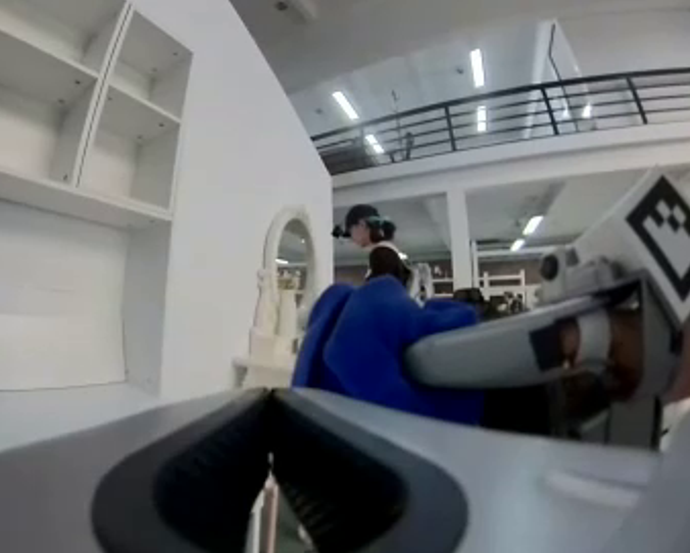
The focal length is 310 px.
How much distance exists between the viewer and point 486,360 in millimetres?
150

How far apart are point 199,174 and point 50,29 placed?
0.78 metres

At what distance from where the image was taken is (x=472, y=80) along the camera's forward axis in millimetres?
5072

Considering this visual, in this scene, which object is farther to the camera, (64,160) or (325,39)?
(325,39)

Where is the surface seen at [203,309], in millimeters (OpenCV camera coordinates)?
(-557, 143, 1130)

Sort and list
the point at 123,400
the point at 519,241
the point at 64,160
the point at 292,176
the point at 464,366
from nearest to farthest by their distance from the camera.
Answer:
1. the point at 464,366
2. the point at 64,160
3. the point at 123,400
4. the point at 292,176
5. the point at 519,241

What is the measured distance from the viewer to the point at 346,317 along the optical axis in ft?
0.55

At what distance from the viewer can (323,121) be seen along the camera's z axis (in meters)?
5.73

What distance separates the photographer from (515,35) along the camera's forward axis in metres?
4.28

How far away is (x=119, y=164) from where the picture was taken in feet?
2.57

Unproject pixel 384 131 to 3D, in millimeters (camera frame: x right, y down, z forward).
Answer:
(702, -2241, 4575)

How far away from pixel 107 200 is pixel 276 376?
945 mm

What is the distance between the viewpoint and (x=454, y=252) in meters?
3.74

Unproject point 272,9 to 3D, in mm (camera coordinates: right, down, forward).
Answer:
(-939, -4414, 3844)

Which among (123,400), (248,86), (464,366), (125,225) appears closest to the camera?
(464,366)

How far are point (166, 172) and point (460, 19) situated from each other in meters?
5.79

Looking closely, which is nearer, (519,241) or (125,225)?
(125,225)

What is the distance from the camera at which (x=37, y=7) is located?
39.3 centimetres

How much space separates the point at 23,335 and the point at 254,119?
4.832 feet

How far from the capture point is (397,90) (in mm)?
5319

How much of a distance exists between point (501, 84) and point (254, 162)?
5.86 metres

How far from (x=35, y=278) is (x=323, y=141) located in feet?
16.84
